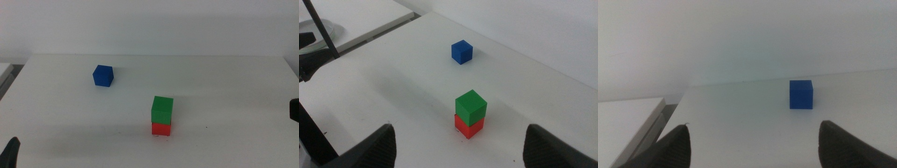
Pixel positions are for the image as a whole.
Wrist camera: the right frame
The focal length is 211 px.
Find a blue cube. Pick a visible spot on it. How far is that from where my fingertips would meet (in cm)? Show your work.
Where the fingertips would meet: at (756, 135), depth ~ 11.9 cm
Blue cube: at (801, 94), depth ~ 47.1 cm
Ahead = object depth - fingertip depth = 47.1 - 11.9 = 35.2 cm
Right of the fingertips ~ 11.1 cm
Down from the fingertips ~ -0.8 cm
Total distance = sqrt(ahead**2 + right**2 + down**2) = sqrt(35.2**2 + 11.1**2 + (-0.8)**2) = 36.9 cm
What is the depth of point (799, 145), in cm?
38.3
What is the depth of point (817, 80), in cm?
61.8
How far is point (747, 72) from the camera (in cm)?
65.4
